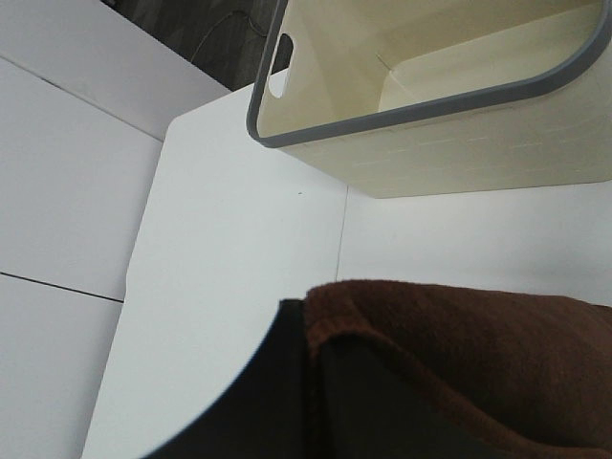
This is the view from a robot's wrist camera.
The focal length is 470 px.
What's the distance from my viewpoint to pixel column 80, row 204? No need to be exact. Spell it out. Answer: one thousand thirty-one millimetres
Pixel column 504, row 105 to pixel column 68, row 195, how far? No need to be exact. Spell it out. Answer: nine hundred thirty millimetres
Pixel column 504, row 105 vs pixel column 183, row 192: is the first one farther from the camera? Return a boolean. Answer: false
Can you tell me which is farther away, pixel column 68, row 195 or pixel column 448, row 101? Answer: pixel column 68, row 195
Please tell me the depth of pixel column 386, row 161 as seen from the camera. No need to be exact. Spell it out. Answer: five hundred millimetres
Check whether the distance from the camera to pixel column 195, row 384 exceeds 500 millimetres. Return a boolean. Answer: true
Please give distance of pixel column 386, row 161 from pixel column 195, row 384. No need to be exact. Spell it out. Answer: five hundred seven millimetres
